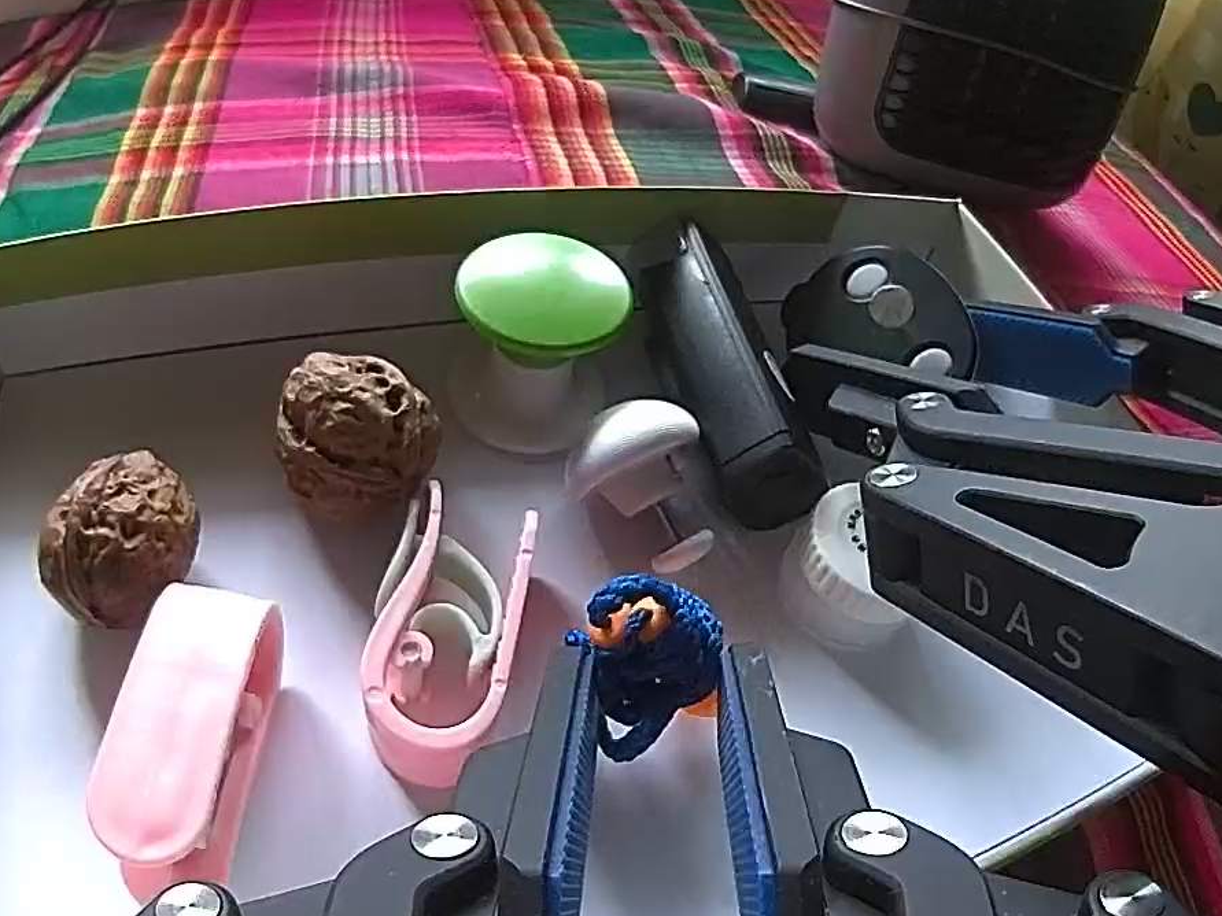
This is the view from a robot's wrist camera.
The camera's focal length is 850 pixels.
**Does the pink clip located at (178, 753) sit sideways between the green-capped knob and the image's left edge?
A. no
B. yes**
B

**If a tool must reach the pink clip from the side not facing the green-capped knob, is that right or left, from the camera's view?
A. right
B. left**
B

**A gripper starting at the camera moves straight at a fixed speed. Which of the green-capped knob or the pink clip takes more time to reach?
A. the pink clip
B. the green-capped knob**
B

